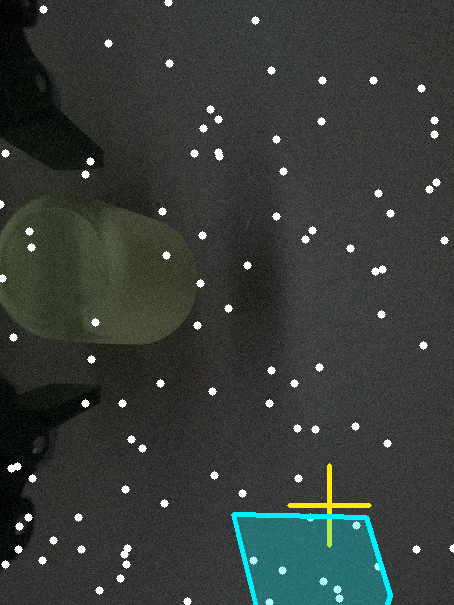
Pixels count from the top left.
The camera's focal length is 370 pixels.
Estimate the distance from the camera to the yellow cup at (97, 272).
The distance between the lens and the yellow cup at (97, 272) is 133 mm.
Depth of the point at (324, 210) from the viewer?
The range from the camera to the point at (324, 210) is 205 mm.
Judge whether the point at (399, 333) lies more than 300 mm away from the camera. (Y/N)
N
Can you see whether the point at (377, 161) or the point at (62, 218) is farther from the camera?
Between the point at (62, 218) and the point at (377, 161), the one that lies farther from the camera is the point at (377, 161).
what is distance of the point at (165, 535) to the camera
The point at (165, 535) is at a depth of 217 mm.
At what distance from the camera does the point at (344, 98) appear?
The distance between the camera and the point at (344, 98) comes out to 203 mm.
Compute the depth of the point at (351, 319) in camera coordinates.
In this image, the depth of the point at (351, 319) is roughly 203 mm.
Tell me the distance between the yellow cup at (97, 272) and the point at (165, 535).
The vector from the yellow cup at (97, 272) to the point at (165, 535) has a length of 172 mm.
